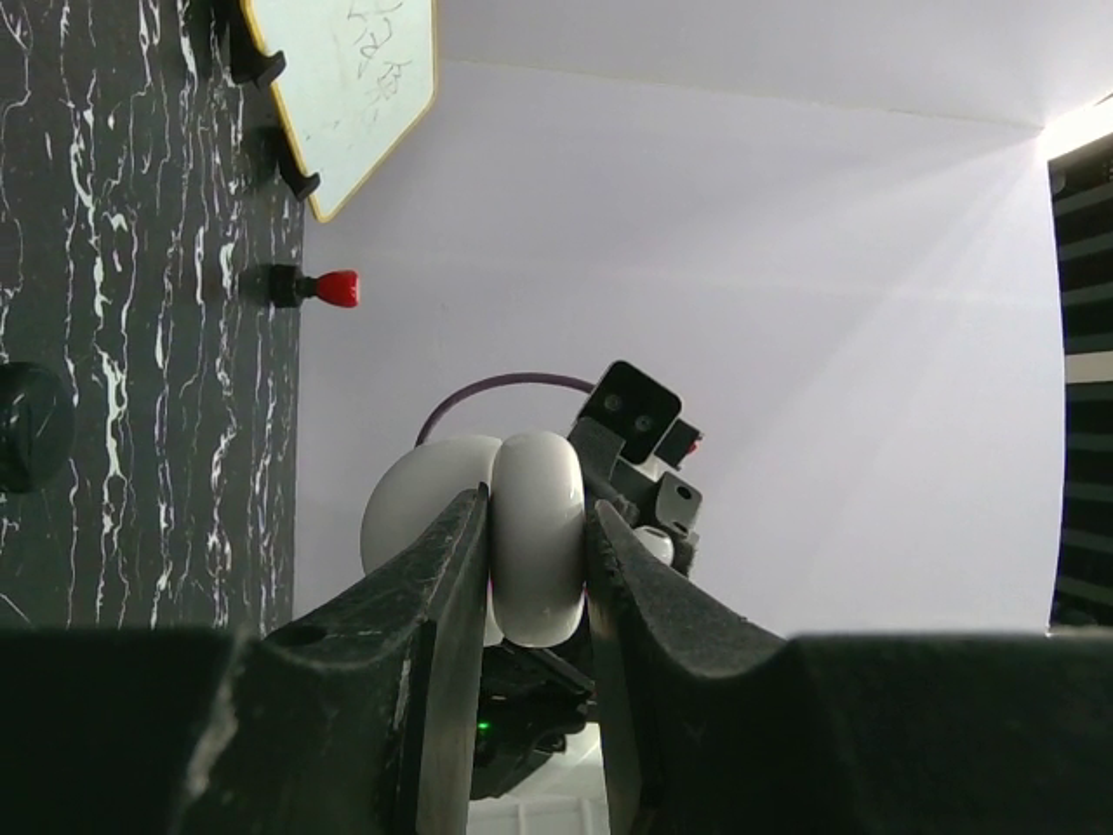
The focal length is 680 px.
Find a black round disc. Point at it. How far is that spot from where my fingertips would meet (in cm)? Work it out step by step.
Where the fingertips would meet: at (535, 508), depth ≈ 14.9 cm
Black round disc: at (37, 404), depth ≈ 25.1 cm
Forward = object depth − fingertip depth = 25.1 − 14.9 = 10.2 cm
Right of the fingertips ≈ -18.7 cm
Down from the fingertips ≈ -2.5 cm
Distance = √(forward² + right² + down²) = √(10.2² + (-18.7)² + (-2.5)²) = 21.4 cm
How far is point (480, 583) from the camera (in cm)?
12.4
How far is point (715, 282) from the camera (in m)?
0.836
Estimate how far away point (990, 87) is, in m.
0.830
